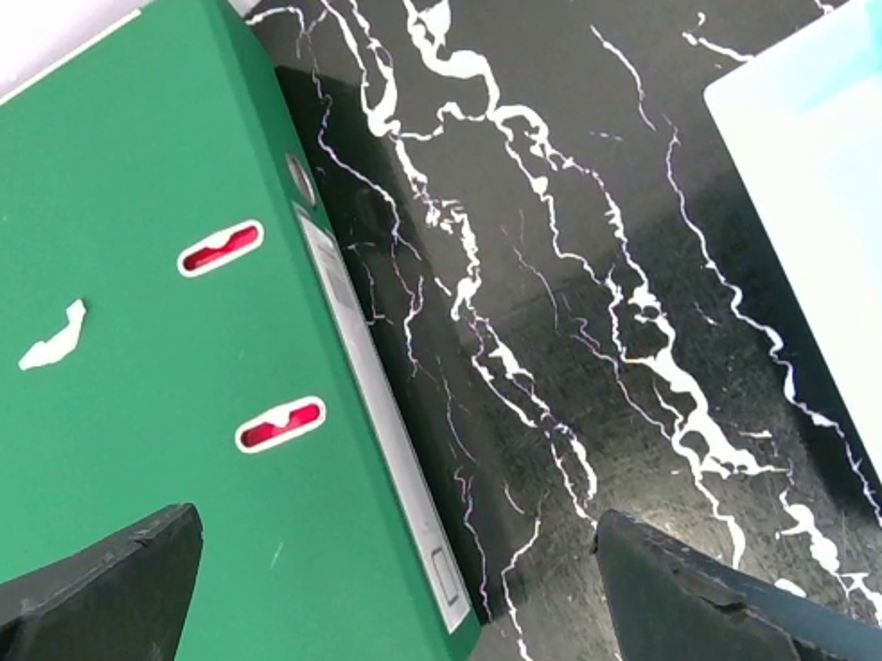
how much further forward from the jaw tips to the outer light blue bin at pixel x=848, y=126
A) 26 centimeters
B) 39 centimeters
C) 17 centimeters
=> C)
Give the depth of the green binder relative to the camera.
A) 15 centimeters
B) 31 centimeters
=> B)
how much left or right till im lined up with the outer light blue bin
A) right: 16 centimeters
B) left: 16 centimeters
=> A)
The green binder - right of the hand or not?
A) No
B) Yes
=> A)
